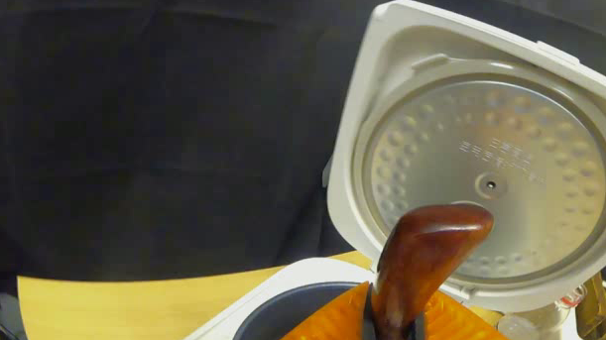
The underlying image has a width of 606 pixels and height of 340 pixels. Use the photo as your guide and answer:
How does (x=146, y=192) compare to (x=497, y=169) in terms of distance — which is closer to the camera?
(x=497, y=169)

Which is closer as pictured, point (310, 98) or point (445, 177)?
point (445, 177)

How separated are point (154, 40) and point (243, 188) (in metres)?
0.49

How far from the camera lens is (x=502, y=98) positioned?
0.14m

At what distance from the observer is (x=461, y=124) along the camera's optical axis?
16.7 centimetres

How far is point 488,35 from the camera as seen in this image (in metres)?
0.12

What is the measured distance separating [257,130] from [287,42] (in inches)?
10.02

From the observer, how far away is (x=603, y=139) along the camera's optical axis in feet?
0.38

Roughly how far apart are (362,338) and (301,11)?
2.397 feet

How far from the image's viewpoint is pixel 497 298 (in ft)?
0.69

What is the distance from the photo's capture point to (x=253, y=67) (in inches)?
28.20

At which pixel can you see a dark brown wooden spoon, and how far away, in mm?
(426, 250), 78 mm

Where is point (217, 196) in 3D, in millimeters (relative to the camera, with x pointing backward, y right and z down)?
(-859, -238, 84)

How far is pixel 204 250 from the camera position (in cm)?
91.5

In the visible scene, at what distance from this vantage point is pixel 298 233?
90.7 cm

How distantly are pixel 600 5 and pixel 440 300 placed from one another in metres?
0.60

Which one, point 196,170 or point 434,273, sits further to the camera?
point 196,170

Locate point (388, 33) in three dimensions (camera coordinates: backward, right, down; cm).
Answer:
(-16.0, 4.4, -8.7)
